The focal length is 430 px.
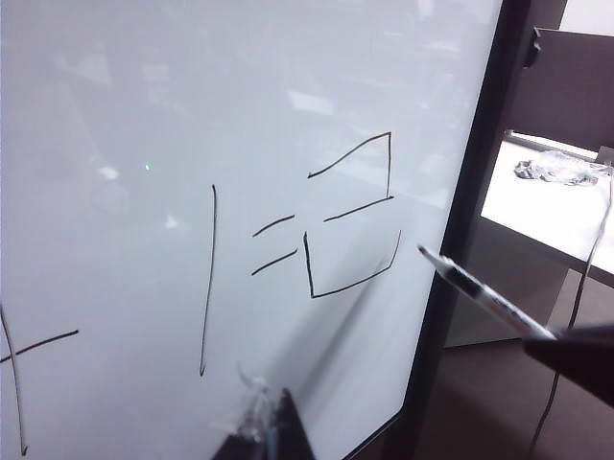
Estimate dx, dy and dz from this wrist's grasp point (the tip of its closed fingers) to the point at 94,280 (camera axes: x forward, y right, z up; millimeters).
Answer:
(109, -93, 15)

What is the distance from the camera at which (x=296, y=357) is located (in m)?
0.346

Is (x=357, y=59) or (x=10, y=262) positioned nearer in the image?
(x=10, y=262)

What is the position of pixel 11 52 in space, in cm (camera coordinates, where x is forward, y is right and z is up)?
(15.0, -10.5, 6.2)

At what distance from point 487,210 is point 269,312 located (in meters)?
0.782

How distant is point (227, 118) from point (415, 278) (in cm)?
28.7

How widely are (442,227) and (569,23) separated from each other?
308.2 cm

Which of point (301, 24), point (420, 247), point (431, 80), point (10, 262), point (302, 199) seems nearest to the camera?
point (10, 262)

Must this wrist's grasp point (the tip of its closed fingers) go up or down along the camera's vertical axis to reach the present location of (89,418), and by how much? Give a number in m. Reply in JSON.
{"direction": "down", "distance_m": 0.062}

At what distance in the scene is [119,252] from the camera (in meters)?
0.207

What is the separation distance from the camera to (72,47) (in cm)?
16.2

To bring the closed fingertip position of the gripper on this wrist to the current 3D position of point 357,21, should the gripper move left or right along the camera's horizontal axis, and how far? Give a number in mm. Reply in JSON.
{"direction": "right", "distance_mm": 34}

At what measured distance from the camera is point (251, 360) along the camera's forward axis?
30.8 centimetres

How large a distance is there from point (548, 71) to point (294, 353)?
4.682ft

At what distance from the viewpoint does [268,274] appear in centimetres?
28.3

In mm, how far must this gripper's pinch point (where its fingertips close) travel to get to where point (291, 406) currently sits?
295

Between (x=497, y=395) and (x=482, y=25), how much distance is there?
1445 millimetres

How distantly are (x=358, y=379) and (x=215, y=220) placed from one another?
27.3 cm

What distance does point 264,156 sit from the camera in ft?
0.798

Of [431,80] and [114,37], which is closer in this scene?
[114,37]

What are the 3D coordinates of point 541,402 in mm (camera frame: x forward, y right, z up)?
(1484, 767, -580)

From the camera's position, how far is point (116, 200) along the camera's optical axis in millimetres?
196

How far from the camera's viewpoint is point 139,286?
8.70 inches

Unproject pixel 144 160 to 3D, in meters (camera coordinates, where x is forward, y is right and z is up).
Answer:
(0.197, -0.077, 0.032)

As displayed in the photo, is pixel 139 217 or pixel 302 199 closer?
pixel 139 217

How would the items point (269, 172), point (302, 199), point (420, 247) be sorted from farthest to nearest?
1. point (420, 247)
2. point (302, 199)
3. point (269, 172)

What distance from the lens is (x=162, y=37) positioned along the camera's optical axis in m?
0.183
